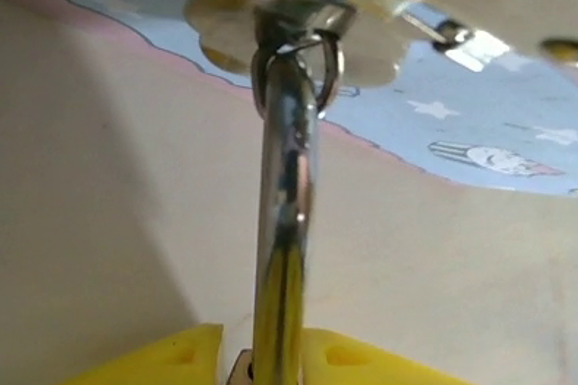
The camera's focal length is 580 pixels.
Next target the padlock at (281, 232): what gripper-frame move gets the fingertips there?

0.2 cm right / 3.7 cm up / 1.8 cm back

